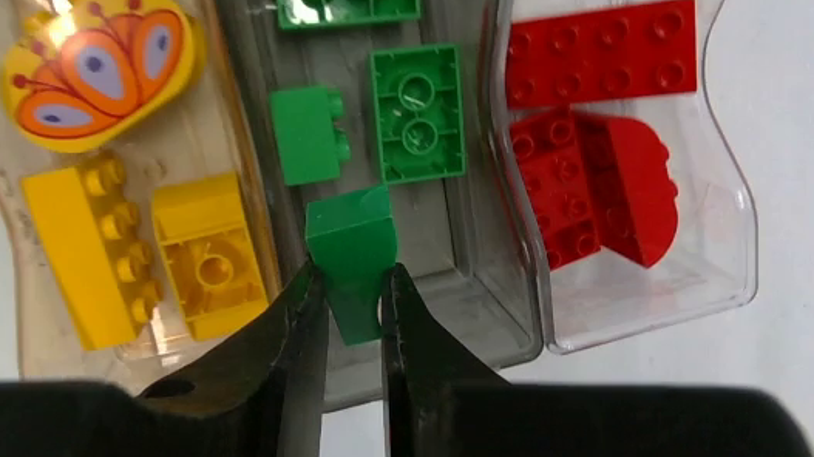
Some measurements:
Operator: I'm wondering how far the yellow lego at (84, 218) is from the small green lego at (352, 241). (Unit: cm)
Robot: roughly 11.2 cm
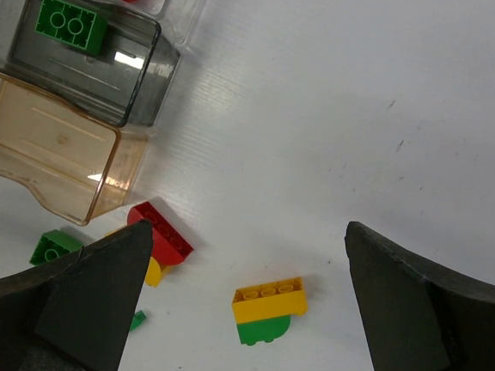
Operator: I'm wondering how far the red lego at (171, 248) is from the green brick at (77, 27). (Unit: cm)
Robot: roughly 20.6 cm
